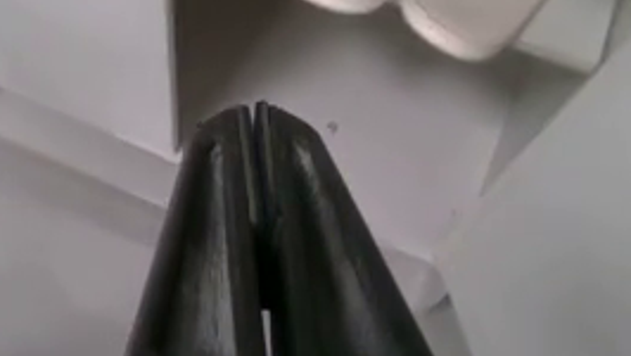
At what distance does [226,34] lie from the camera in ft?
2.59

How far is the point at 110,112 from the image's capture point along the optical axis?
2.434ft

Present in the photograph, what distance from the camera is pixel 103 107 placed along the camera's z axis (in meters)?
0.74

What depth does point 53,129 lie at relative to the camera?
820 millimetres

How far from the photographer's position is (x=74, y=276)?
0.79 metres
